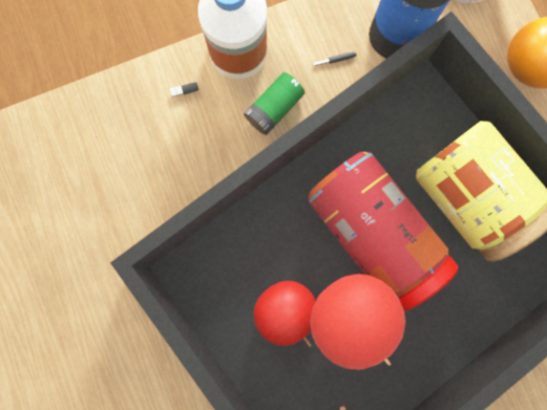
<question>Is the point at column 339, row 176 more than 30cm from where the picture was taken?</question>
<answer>Yes</answer>
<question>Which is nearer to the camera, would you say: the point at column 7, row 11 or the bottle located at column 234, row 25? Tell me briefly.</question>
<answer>The bottle located at column 234, row 25 sits closer.</answer>
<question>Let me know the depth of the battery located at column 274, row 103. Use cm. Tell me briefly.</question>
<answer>Estimated at 54.7cm.</answer>
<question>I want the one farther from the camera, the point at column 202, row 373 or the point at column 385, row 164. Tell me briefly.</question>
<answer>The point at column 385, row 164, by depth.</answer>
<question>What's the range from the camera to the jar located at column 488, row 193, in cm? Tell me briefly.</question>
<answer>The jar located at column 488, row 193 sits about 48.0cm away.</answer>
